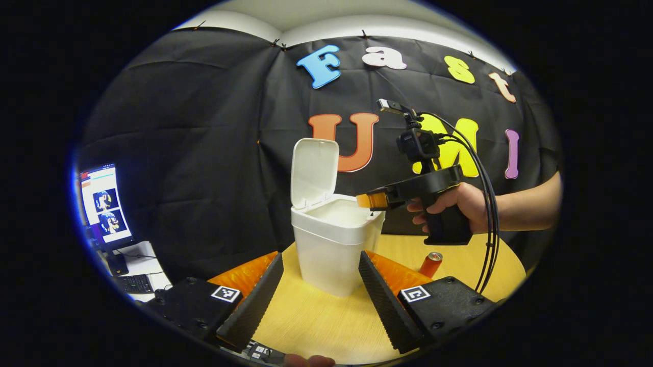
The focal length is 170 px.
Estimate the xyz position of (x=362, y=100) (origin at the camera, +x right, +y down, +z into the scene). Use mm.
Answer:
(164, -447, 616)

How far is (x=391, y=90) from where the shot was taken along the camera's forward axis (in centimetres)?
56.8

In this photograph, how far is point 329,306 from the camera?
0.333 metres

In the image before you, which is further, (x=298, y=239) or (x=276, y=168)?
(x=276, y=168)

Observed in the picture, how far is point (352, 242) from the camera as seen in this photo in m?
0.288

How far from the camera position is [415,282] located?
79 mm

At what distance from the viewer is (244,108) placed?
0.625m

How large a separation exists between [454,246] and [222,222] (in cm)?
111.7

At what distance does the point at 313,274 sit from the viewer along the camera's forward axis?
14.74 inches

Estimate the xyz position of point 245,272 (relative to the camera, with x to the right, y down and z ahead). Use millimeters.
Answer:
(-60, 72, 96)

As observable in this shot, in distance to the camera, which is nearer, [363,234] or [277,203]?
[363,234]

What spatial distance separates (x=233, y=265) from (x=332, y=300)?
1.957 ft

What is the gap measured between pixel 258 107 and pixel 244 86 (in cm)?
16.3

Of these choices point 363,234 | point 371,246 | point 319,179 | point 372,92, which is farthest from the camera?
point 372,92

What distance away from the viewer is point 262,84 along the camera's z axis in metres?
0.660

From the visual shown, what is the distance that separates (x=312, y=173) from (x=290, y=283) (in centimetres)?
38.8

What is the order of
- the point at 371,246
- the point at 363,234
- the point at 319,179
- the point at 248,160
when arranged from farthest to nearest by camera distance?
1. the point at 248,160
2. the point at 319,179
3. the point at 371,246
4. the point at 363,234

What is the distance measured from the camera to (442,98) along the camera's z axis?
492 mm

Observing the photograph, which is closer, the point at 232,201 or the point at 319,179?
the point at 319,179

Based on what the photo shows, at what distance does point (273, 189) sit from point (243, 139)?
315mm

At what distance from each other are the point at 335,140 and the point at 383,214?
1.426ft

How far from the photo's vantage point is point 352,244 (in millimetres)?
290

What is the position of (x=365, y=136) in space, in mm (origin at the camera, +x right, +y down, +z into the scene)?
(168, -247, 641)
